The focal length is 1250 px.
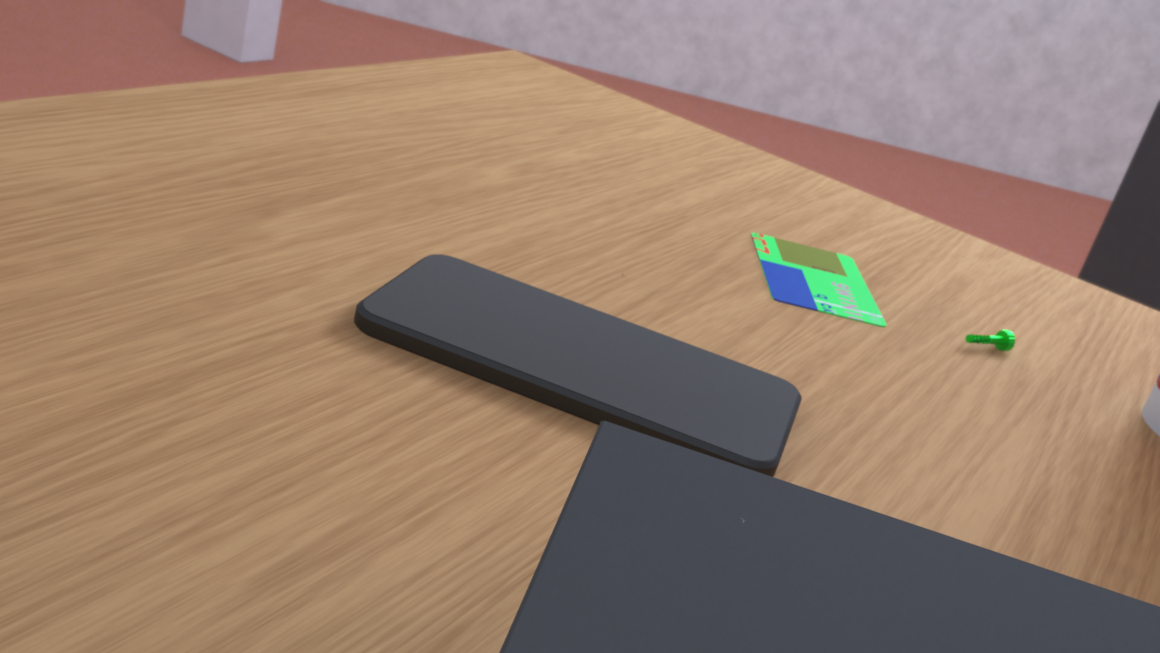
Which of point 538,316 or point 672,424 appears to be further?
point 538,316

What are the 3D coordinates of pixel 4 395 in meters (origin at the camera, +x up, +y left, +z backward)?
(-0.019, 0.156, -0.339)

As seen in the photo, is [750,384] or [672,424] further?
[750,384]

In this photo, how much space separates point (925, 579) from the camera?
0.827ft

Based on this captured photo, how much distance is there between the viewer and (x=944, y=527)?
0.408m

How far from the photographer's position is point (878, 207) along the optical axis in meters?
0.740

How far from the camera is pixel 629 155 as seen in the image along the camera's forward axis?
704 millimetres

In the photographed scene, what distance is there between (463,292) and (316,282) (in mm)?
53

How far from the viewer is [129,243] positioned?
1.451 ft

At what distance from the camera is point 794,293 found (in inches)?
22.35

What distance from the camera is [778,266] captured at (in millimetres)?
596

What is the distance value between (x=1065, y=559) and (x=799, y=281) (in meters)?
0.208

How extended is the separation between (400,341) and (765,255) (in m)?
0.241

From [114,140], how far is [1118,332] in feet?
1.619

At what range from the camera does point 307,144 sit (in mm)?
583

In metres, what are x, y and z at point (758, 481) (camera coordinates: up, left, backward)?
(-0.034, -0.039, -0.271)

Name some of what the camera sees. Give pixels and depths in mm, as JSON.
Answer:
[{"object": "card", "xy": [815, 280], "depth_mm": 591}]
